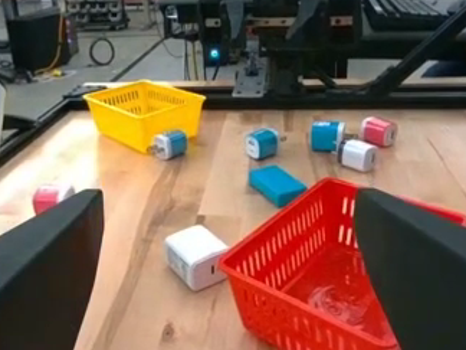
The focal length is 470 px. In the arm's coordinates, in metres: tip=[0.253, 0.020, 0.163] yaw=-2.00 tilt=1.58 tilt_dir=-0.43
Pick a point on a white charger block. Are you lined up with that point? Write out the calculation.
White charger block: pixel (196, 248)
Where the gripper would land, going straight down: below the image
Gap right in the image ≈ -0.016 m
Gap up in the image ≈ 0.214 m
Image right, in the arm's axes = (cos(yaw), sin(yaw)) = (cos(-2.00), sin(-2.00)) = (-0.416, -0.909)
Image up, in the arm's axes = (-sin(yaw), cos(yaw)) = (0.909, -0.416)
Move = gap right × image right + gap up × image up = -0.016 × (-0.416, -0.909) + 0.214 × (0.909, -0.416) = (0.201, -0.074) m
New position = tip + move = (0.253, 0.020) + (0.201, -0.074) = (0.454, -0.054) m
Length of the move = √(0.201² + (-0.074)²) = 0.214 m
Lined up (within 0.02 m)? 0.214 ≥ 0.02, so no
